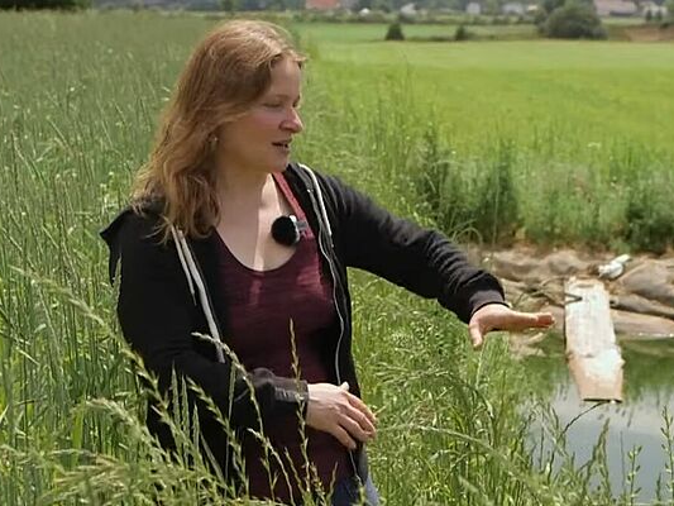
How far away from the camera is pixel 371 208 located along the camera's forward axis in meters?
2.72

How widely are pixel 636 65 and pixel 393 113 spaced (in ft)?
50.3

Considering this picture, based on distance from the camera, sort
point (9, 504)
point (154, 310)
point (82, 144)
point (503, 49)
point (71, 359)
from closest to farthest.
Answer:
point (9, 504), point (154, 310), point (71, 359), point (82, 144), point (503, 49)

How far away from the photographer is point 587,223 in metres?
10.6

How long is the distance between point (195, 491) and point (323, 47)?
28.1 meters

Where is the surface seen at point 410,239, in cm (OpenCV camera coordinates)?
(14, -3, 275)

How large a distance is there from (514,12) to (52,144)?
56.2m

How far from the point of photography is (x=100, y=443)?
2.71 m

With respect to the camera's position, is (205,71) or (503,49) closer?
(205,71)

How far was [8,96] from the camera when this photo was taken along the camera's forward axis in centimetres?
702

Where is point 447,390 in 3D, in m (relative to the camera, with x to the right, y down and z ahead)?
(0.28, 0.35, 3.69)

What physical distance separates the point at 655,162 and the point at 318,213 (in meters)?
9.48

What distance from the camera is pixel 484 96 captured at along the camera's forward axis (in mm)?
19238

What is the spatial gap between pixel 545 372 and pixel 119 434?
17.0 ft

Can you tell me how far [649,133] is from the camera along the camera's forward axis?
15047 millimetres

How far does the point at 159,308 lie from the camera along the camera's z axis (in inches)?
92.7

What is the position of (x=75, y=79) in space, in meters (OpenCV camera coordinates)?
(-1.49, -0.99, 8.15)

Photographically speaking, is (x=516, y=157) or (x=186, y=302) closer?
(x=186, y=302)

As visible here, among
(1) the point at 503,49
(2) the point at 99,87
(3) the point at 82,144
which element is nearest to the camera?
(3) the point at 82,144

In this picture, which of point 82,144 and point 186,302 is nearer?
point 186,302

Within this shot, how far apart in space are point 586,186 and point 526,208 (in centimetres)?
59

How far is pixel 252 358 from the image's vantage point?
2.44 metres

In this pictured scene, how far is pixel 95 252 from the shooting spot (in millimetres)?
3814
